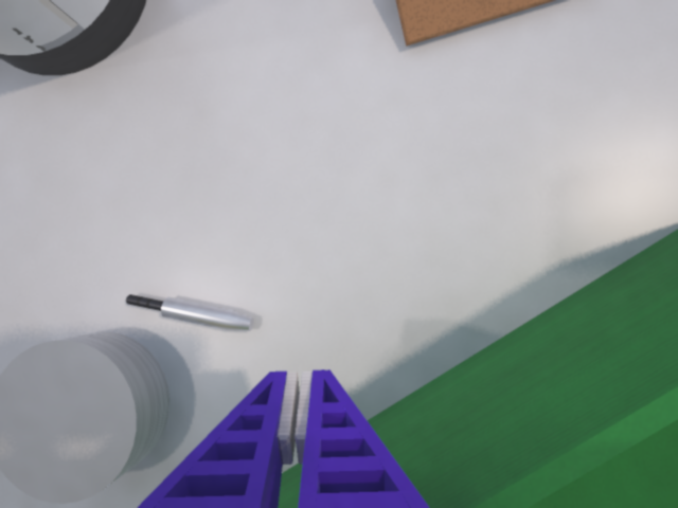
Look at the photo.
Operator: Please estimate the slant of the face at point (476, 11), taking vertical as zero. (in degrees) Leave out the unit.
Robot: 72
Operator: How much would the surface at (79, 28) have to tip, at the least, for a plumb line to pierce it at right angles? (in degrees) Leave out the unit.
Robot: 89
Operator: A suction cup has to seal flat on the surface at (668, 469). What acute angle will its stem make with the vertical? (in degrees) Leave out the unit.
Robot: 0
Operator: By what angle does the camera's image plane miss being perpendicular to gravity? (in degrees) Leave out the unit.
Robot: 7
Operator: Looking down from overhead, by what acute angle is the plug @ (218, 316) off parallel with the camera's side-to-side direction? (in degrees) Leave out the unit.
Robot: 11
